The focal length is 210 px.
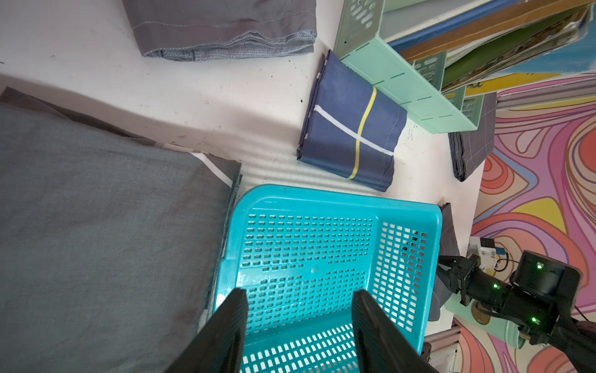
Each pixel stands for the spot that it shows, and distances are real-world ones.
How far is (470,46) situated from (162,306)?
532mm

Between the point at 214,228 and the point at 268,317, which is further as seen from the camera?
the point at 268,317

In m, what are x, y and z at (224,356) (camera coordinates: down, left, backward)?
(0.057, 0.026, -0.073)

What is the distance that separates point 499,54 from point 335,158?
0.27 m

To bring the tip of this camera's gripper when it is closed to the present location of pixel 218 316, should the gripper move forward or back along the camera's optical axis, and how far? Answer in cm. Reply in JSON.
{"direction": "back", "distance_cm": 2.0}

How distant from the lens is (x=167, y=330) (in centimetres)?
23.3

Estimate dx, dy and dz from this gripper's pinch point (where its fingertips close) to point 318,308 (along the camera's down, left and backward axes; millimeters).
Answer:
(152, -34, -267)

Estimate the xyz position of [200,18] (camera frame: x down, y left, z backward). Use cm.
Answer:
(-16.1, 10.3, -21.8)

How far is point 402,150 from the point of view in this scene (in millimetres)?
445

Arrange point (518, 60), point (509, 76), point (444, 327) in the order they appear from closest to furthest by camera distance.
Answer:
point (518, 60), point (509, 76), point (444, 327)

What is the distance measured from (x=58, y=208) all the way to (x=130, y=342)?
0.471 ft

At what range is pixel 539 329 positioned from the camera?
345mm

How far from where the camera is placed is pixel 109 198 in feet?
0.62

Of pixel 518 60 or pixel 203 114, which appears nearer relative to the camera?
pixel 203 114

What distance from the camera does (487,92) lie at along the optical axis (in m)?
0.40

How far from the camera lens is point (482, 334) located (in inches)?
25.45

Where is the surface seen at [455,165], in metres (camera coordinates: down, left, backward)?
(-0.044, -0.420, -0.557)

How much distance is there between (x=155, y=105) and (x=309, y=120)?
0.19 m

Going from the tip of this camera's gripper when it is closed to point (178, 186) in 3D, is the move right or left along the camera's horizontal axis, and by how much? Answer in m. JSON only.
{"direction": "left", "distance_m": 0.124}

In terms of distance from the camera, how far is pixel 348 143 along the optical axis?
1.133 feet

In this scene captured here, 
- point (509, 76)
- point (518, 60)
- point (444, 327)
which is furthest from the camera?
point (444, 327)

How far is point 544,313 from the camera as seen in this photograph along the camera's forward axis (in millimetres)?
347

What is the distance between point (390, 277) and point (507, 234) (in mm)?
557

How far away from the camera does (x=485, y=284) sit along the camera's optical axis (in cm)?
41.1

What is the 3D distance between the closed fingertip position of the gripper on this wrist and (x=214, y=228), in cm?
16.8

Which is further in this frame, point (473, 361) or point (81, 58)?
point (473, 361)

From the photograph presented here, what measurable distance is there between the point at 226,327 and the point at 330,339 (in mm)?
337
